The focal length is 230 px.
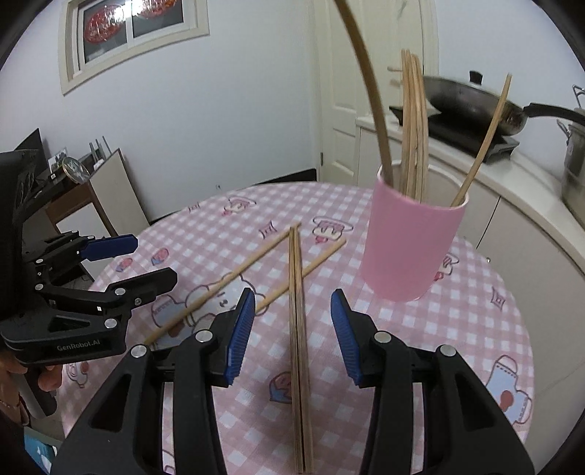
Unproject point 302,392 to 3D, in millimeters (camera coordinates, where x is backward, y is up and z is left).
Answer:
(-140, -115, -8)

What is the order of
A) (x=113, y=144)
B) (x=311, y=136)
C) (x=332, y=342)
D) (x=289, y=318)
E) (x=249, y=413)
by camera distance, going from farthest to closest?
(x=311, y=136) > (x=113, y=144) > (x=289, y=318) > (x=332, y=342) > (x=249, y=413)

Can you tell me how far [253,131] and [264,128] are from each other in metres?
0.08

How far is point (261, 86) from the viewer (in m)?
1.24

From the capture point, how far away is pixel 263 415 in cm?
12.8

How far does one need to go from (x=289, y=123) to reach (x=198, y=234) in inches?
57.14

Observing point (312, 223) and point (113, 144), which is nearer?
point (312, 223)

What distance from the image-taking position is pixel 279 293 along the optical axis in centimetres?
21.4

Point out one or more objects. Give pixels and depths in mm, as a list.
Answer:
- light chopsticks (235, 273): 237 mm
- pink cup (409, 249): 154 mm

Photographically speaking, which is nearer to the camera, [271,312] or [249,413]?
[249,413]

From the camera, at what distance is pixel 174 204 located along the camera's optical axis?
4.861 feet

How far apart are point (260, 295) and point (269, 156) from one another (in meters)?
1.53

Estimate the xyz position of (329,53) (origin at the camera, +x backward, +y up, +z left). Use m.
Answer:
(-1.046, 1.147, -0.238)

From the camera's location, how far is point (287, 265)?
0.803ft

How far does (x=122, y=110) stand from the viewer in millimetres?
937

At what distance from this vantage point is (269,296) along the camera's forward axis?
0.695ft

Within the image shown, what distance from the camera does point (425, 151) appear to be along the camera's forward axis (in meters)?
0.17

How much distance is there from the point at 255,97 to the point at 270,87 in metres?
0.12
